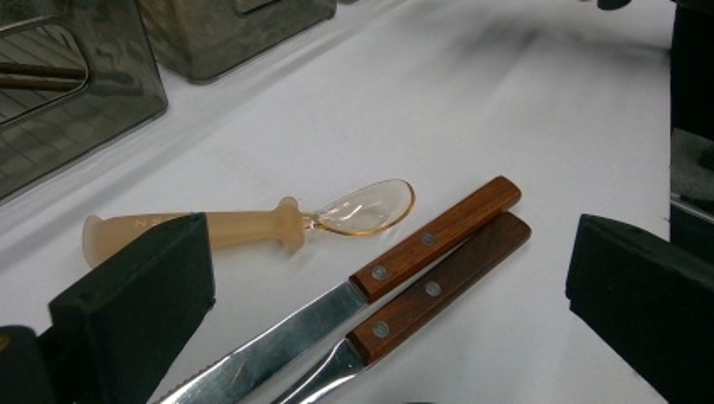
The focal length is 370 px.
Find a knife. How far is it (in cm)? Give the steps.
Pixel: (394, 322)
Opposite edges: (390, 302), (413, 331)
Size in the image = √((413 - 390)² + (331 - 302)²) = 37 px
Actual size ≈ 1.3 cm
Depth = focal length × actual size / size in the image = 370 × 1.3 / 37 = 13.0 cm
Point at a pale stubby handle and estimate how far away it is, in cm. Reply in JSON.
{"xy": [236, 228], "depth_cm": 14.7}
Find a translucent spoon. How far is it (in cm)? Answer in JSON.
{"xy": [366, 212], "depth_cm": 17.4}
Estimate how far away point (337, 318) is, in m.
0.135
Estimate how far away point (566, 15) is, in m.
0.376
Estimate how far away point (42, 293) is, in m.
0.133
